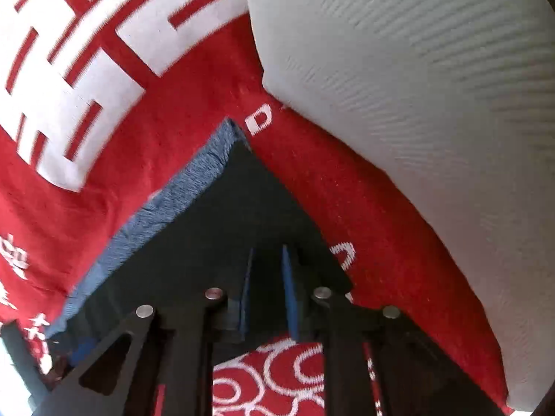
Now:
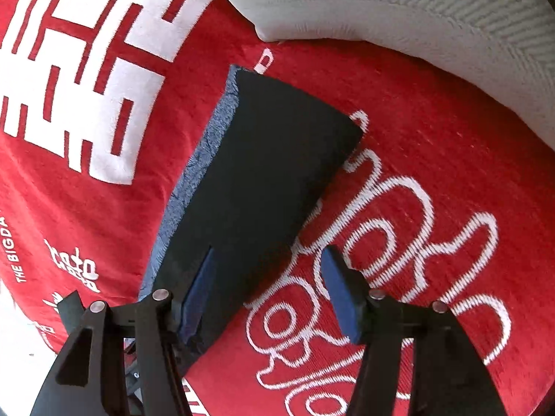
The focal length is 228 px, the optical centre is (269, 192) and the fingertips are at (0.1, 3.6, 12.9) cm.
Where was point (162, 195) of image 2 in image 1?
[107, 211]
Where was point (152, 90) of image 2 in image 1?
[126, 101]
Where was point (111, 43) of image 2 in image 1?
[101, 27]
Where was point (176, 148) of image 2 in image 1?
[134, 171]
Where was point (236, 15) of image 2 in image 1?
[250, 49]
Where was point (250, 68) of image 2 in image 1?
[241, 118]
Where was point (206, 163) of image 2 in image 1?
[167, 218]
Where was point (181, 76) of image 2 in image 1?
[164, 97]
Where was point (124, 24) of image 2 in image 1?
[124, 9]
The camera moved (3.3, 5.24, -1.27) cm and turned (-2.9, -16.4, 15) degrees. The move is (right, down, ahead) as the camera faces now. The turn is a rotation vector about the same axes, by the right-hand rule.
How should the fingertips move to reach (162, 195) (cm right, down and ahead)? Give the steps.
Same point in image 1: (107, 211)
Lens distortion: too large to triangulate
Depth by eye ~ 31.6 cm
Right of the camera ~ -16.2 cm
Down from the camera ~ 0.5 cm
Offset = (right, down, depth) - fingertips = (-16.2, 0.5, 31.6) - (0.1, 3.6, 12.9) = (-16.3, -3.1, 18.7) cm
Is that point where the fingertips would close? no
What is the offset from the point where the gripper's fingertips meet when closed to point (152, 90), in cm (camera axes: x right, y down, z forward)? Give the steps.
Same point in image 1: (126, 101)
Lens distortion: too large to triangulate
Depth by eye ~ 21.7 cm
Right of the camera ~ -13.5 cm
Down from the camera ~ -11.7 cm
Offset = (right, down, depth) - fingertips = (-13.5, -11.7, 21.7) - (0.1, 3.6, 12.9) = (-13.6, -15.3, 8.8) cm
Is that point where the fingertips would close? no
